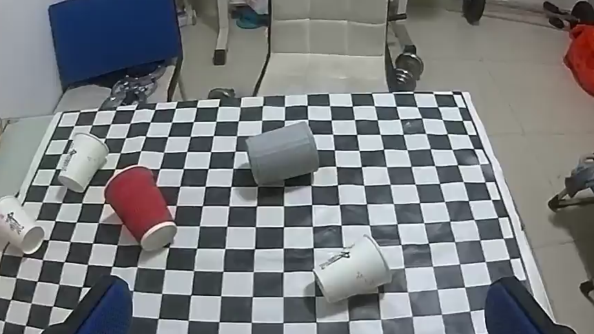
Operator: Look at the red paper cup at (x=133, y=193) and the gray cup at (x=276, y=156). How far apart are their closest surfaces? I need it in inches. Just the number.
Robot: 5.6
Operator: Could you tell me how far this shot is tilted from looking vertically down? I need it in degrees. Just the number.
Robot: 40
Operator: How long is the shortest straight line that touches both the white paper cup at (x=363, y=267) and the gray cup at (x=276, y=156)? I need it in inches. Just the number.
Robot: 6.4
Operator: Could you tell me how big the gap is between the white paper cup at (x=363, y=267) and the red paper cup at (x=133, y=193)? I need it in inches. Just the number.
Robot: 8.7
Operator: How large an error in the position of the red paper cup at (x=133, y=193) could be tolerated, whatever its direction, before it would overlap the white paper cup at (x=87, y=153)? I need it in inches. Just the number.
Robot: 3.6
